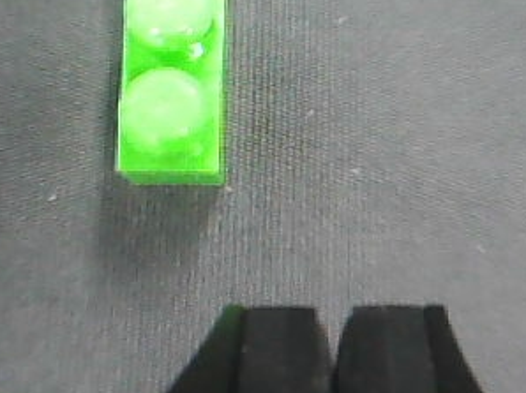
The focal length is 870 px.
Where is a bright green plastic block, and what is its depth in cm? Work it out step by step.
Location: (175, 18)
Edge pixels: (122, 75), (226, 77)
Apparent size = √((226 - 122)² + (77 - 75)²) = 104 px
Actual size ≈ 3.2 cm
Depth = focal length · actual size / apparent size = 870 · 3.2 / 104 = 26.8 cm
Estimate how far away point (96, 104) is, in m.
0.30
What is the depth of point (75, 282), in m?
0.29
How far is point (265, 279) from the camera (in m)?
0.29
